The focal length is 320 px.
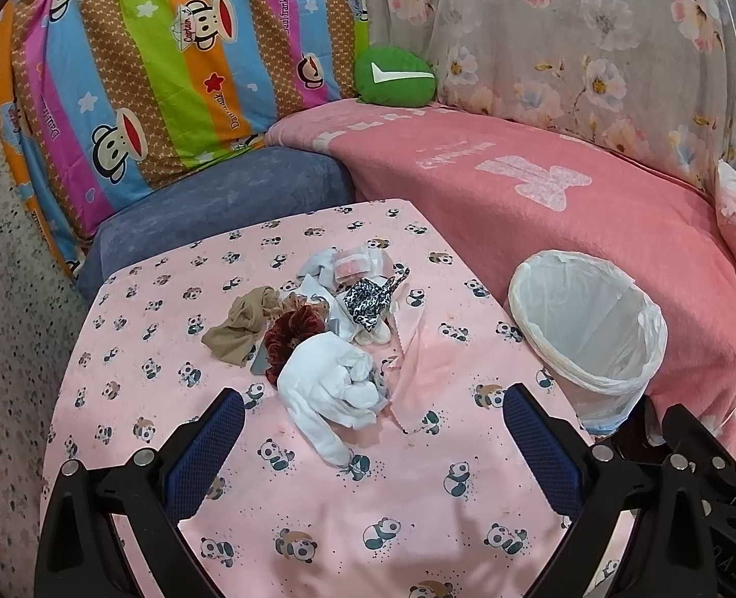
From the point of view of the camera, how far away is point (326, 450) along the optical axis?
0.779 feet

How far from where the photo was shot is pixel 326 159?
830mm

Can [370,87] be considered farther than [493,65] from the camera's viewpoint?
Yes

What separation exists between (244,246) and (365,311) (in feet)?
0.976

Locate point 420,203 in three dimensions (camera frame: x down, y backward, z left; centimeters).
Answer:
(-20.5, -65.4, -11.3)

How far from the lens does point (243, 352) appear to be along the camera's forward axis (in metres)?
0.334

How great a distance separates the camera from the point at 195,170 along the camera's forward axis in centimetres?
87.7

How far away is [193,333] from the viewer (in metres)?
0.369

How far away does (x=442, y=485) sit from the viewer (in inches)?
8.93

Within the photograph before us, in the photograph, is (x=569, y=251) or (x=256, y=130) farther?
(x=256, y=130)

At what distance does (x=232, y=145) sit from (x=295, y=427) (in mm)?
1008

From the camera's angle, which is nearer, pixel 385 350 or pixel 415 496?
pixel 415 496

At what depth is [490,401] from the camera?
28.0 cm

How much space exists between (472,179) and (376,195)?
0.923 ft

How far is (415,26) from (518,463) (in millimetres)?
1446

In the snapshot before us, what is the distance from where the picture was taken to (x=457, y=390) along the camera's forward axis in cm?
29.3

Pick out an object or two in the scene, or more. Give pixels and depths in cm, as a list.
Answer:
- dark red scrunchie (293, 332): 31.4 cm
- green cushion (395, 77): 105.8 cm
- white bag (590, 332): 45.1 cm
- tan stocking (238, 328): 34.6 cm
- crumpled white cloth (328, 380): 24.6 cm
- pink-white packet (354, 267): 37.2 cm

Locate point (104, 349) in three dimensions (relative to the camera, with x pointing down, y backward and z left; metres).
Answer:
(0.078, -0.358, 0.406)
